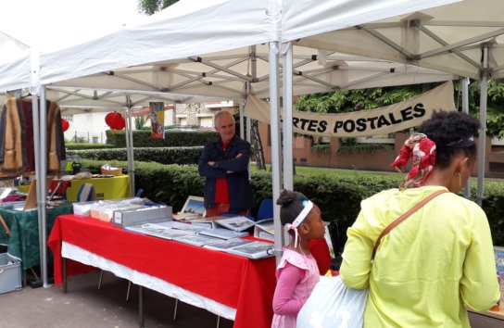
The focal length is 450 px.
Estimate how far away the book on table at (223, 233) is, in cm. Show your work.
Endpoints: (198, 232), (248, 234)
Actual size: about 35.6 cm
Apparent size = sqrt((248 - 198)^2 + (234 - 232)^2) = 50 px
Distance = focal length * actual size / apparent size = 450 * 35.6 / 50 = 320.4 cm
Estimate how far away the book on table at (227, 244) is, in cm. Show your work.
Endpoints: (208, 248), (249, 240)
Actual size: about 27.0 cm
Apparent size = sqrt((249 - 208)^2 + (248 - 240)^2) = 42 px
Distance = focal length * actual size / apparent size = 450 * 27.0 / 42 = 289.3 cm
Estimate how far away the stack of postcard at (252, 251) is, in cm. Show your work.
Endpoints: (226, 250), (273, 250)
Actual size: about 28.1 cm
Apparent size = 273 - 226 = 47 px
Distance = focal length * actual size / apparent size = 450 * 28.1 / 47 = 269.0 cm
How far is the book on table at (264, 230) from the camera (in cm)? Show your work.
Endpoints: (269, 218), (269, 240)
Actual size: about 15.5 cm
Apparent size = 240 - 218 = 22 px
Distance = focal length * actual size / apparent size = 450 * 15.5 / 22 = 317.0 cm
